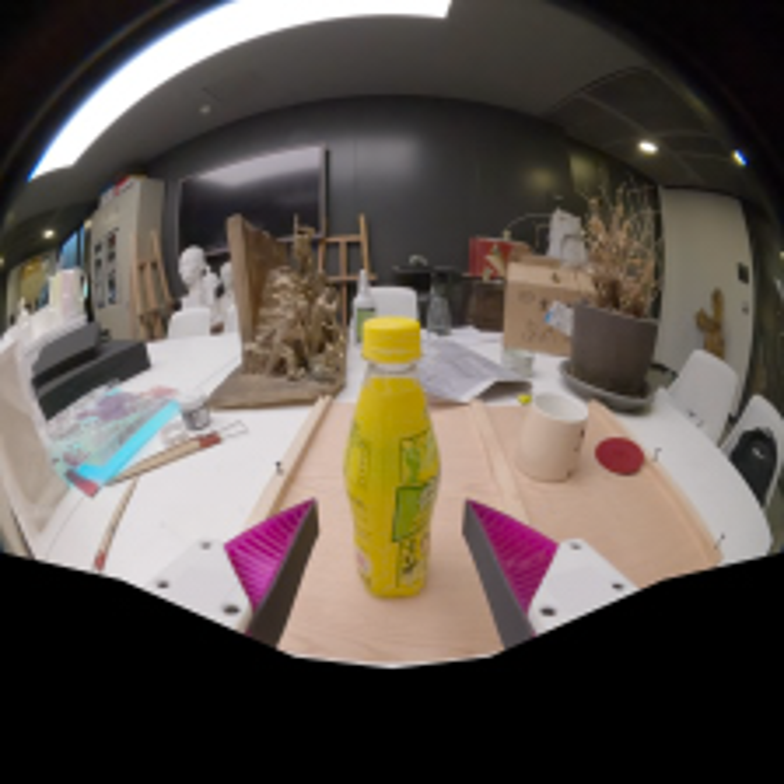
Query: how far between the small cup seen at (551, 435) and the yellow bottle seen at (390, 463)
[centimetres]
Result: 25.8
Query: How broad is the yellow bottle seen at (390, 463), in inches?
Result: 2.1
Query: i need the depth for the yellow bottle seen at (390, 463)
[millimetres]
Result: 163
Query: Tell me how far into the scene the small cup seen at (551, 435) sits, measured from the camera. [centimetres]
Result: 33.4
